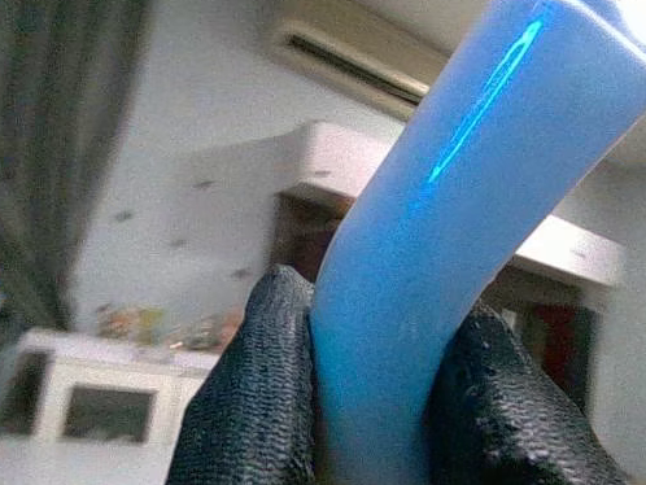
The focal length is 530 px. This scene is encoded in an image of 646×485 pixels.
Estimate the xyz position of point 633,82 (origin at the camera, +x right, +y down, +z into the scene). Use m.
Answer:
(0.040, -0.021, 0.069)

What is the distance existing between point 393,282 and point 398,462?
27 millimetres

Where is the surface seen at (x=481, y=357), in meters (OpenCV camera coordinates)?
(0.020, 0.015, 0.067)

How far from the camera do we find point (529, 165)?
0.069 m

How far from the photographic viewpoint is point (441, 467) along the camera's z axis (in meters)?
0.066

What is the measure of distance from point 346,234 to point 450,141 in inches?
0.77

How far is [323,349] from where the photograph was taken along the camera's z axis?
2.95 inches

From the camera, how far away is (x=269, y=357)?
0.217 feet

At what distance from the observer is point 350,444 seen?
2.95 inches

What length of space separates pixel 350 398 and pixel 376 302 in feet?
0.047

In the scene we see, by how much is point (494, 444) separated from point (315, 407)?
28 mm

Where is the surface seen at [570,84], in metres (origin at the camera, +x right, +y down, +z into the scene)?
(0.031, -0.020, 0.067)

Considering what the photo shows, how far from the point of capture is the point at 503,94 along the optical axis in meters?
0.068

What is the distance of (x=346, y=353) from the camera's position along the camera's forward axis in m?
0.073

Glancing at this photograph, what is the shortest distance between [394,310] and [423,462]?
0.024 meters

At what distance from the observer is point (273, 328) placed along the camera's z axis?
0.072 metres

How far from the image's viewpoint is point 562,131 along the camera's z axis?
0.069 meters

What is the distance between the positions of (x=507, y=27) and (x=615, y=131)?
0.067 feet
